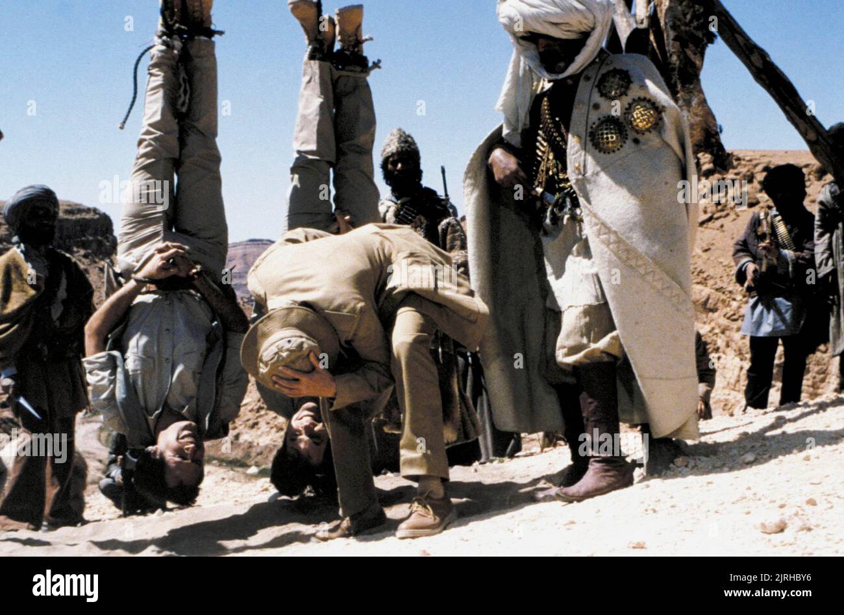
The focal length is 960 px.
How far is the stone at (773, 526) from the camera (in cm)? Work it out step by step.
Opposite edges: (759, 530), (787, 524)
True size: about 9.2 cm
Size in pixels = sqrt((787 - 759)^2 + (530 - 524)^2) = 29 px
Depth = focal length * true size / size in pixels = 960 * 9.2 / 29 = 304.6 cm
